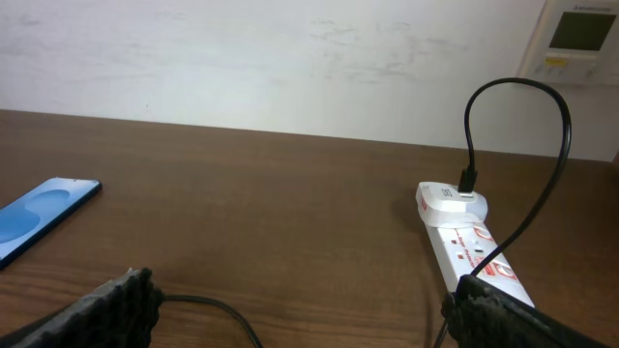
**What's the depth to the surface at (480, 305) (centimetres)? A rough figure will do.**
I'd estimate 8 centimetres.

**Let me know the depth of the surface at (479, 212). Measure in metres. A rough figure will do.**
I'd say 0.35 metres.

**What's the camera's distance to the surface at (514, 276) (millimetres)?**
The camera is 299 millimetres from the surface at (514, 276).

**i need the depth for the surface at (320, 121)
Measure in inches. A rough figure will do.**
About 24 inches.

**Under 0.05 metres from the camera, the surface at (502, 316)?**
Nope

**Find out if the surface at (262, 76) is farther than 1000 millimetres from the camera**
Nope

